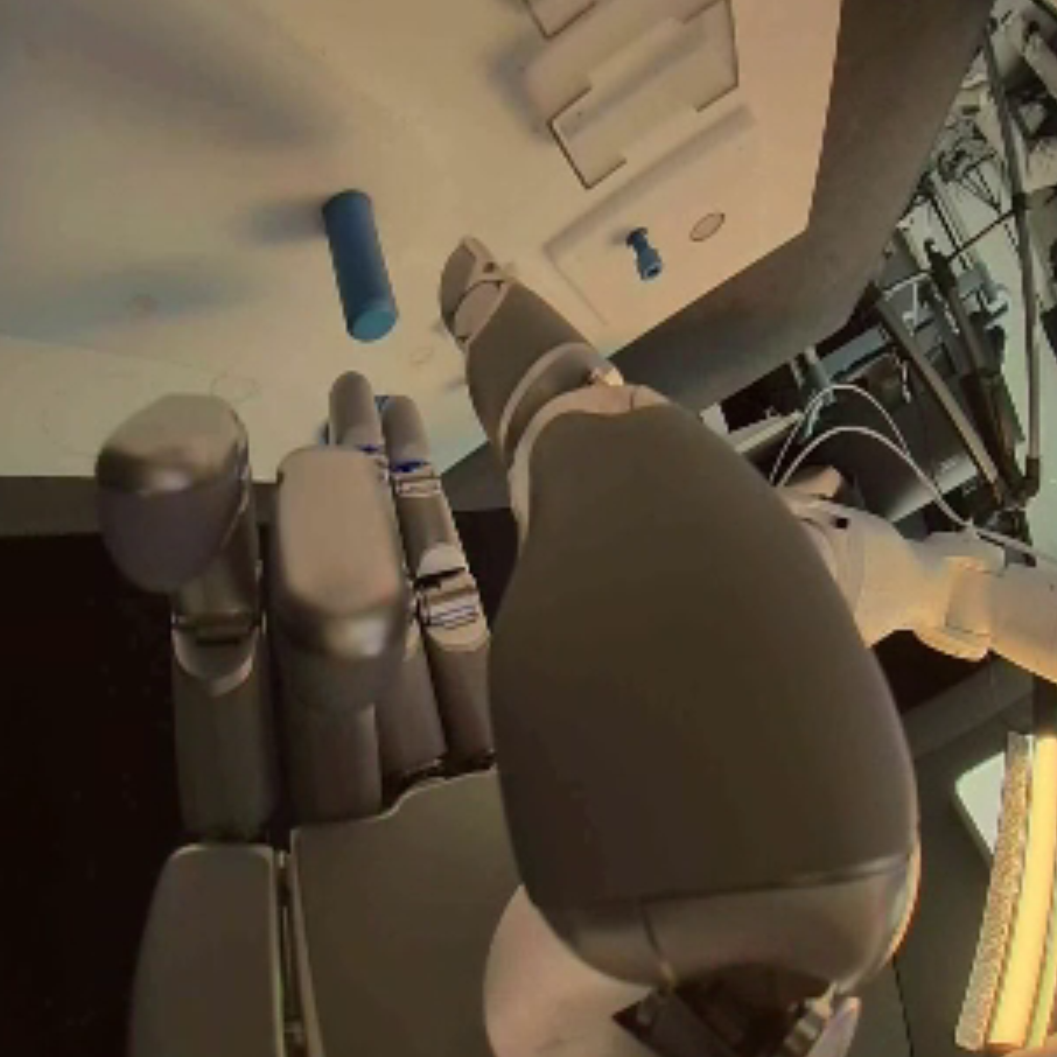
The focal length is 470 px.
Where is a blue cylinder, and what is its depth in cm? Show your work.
Pixel: (358, 264)
Endpoints: (343, 195), (376, 338)
Size in the image = sqrt((376 - 343)^2 + (338 - 195)^2) = 147 px
Real size ≈ 4.2 cm
Depth = focal length * real size / size in the image = 470 * 4.2 / 147 = 13.4 cm
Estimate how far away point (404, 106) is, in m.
0.12
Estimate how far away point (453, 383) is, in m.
0.30
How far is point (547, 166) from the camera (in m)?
0.17
